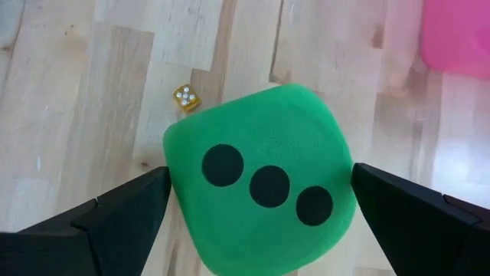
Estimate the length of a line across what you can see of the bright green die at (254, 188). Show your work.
Physical size ≈ 7.4 cm
Opposite edges: (183, 212), (349, 157)
Apparent size = √((349 − 183)² + (212 − 157)²) = 175 px
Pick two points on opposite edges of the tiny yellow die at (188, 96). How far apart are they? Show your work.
Physical size ≈ 1.4 cm
Opposite edges: (178, 104), (195, 92)
Apparent size = √((195 − 178)² + (104 − 92)²) = 21 px
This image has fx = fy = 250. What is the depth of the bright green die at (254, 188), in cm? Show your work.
Distance = focal length × physical size / apparent size = 250 × 7.4 / 175 = 10.6 cm
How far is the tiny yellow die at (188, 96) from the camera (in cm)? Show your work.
Distance = focal length × physical size / apparent size = 250 × 1.4 / 21 = 16.7 cm
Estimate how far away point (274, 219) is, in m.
0.104
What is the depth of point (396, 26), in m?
0.202
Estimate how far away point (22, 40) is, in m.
0.169
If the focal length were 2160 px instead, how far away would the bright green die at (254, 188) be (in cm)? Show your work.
Distance = focal length × physical size / apparent size = 2160 × 7.4 / 175 = 91.3 cm
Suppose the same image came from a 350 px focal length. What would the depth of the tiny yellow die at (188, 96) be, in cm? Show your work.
Distance = focal length × physical size / apparent size = 350 × 1.4 / 21 = 23.3 cm
